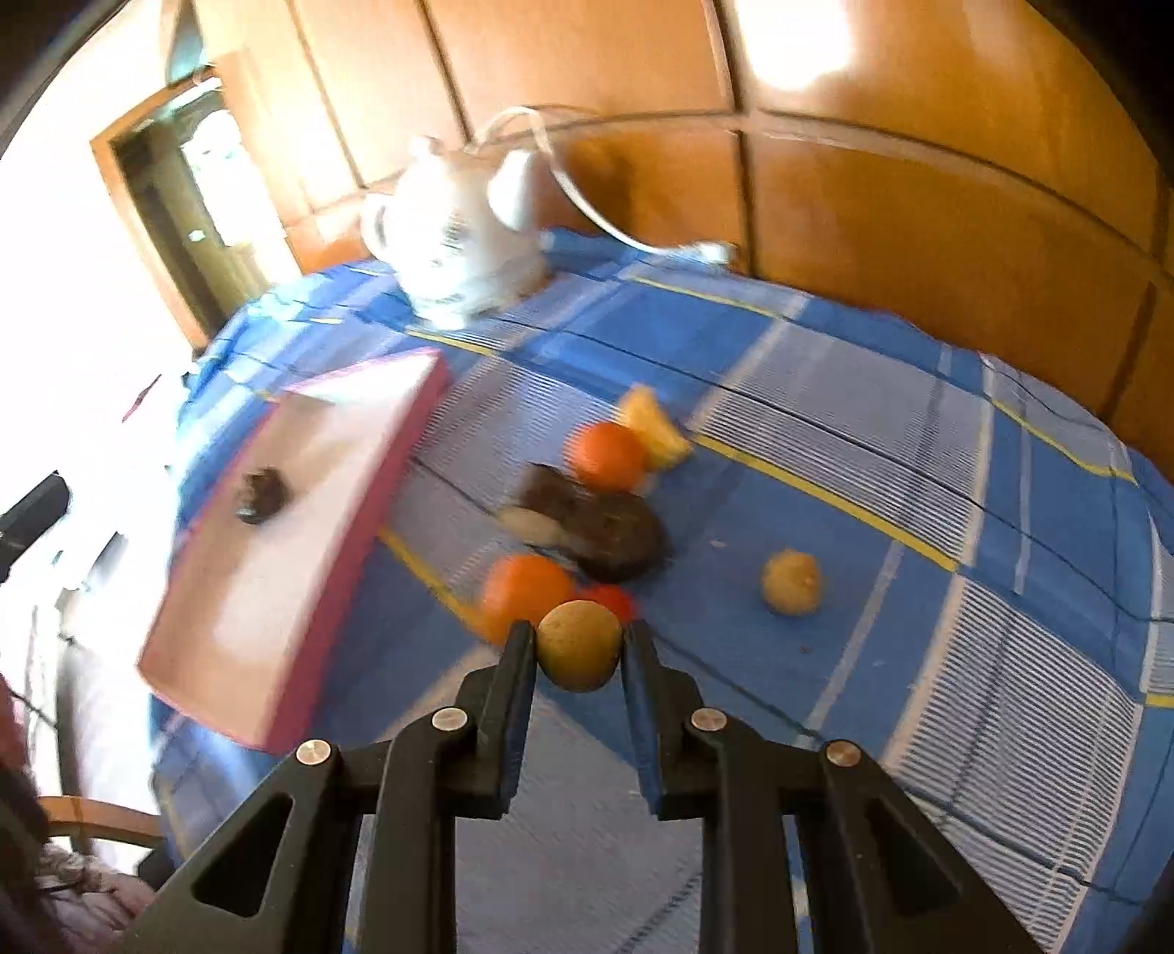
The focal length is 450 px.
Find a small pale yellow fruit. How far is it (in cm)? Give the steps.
Pixel: (580, 634)
Edge pixels: (579, 600), (579, 691)
Span in pixels = 691 - 600 = 91 px
Actual span ≈ 2.4 cm
Distance from the camera = focal length × actual span / span in pixels = 450 × 2.4 / 91 = 11.9 cm
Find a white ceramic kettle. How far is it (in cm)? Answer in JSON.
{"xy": [458, 240], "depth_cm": 33.8}
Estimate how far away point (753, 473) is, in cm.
22.6
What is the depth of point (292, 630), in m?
0.217
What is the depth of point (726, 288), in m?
0.349
